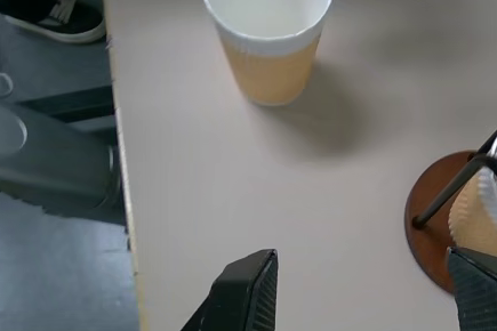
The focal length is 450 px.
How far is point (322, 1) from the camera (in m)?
0.256
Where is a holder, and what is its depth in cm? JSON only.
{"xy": [431, 224], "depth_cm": 31.2}
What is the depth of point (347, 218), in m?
0.316
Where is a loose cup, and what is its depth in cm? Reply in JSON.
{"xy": [266, 18], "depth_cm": 30.2}
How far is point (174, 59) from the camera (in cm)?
33.6
